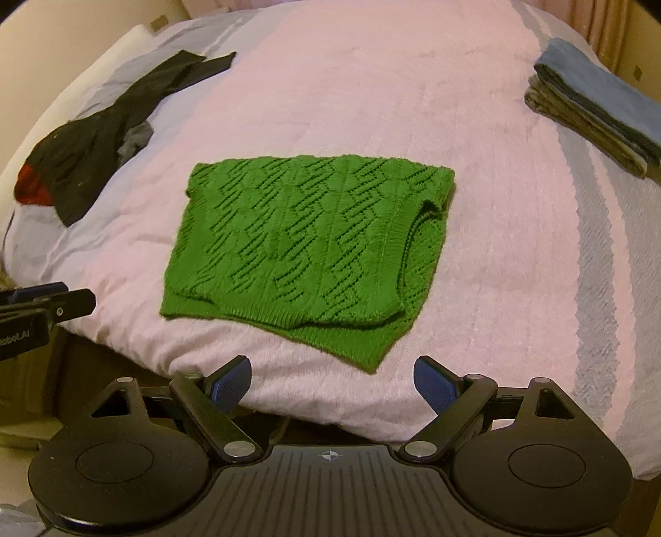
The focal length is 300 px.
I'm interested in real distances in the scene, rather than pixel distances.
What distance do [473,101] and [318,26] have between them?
2.029 ft

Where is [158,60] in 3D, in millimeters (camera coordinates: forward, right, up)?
(758, -609, 831)

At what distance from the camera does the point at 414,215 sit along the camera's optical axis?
37.6 cm

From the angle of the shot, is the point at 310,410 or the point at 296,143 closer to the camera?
the point at 310,410

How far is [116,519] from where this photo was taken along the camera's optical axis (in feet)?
0.11

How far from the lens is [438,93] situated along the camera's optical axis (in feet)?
1.55

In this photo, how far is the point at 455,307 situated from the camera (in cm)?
33.5

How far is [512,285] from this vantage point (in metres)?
0.33

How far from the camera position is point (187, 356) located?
0.39 meters

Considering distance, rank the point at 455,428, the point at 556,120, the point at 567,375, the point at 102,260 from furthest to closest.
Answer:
the point at 102,260, the point at 556,120, the point at 567,375, the point at 455,428

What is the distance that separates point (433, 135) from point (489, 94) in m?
0.18

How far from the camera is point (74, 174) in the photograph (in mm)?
616

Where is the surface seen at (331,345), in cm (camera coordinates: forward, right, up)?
(34.5, 0.4, -5.9)

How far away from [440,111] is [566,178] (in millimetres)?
243

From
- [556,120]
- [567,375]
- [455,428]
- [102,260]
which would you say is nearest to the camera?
[455,428]

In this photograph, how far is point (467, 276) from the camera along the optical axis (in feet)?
1.13

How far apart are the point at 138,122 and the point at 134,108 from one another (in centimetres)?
6.3

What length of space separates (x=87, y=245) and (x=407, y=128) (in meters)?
0.70

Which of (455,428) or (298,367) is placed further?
(298,367)

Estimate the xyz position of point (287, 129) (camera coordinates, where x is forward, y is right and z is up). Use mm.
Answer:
(511, -74, 298)

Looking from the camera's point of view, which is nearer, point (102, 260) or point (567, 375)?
point (567, 375)

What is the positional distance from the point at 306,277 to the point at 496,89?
0.52m

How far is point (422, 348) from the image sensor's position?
327 millimetres
